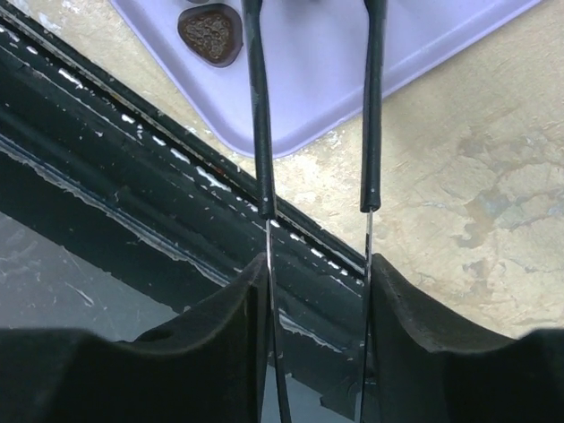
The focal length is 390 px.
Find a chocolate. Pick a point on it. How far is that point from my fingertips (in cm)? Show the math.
Where the fingertips would meet: at (320, 261), depth ≈ 15.0 cm
Chocolate: at (208, 22), depth ≈ 19.1 cm
Ahead = object depth − fingertip depth = 19.1 − 15.0 = 4.1 cm
Right of the fingertips ≈ -5.6 cm
Down from the fingertips ≈ -11.3 cm
Total distance = √(ahead² + right² + down²) = √(4.1² + (-5.6)² + (-11.3)²) = 13.3 cm
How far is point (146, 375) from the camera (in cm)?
4.6
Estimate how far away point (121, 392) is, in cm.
4.1
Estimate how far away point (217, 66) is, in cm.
21.0
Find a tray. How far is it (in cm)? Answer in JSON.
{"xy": [313, 29], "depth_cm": 20.5}
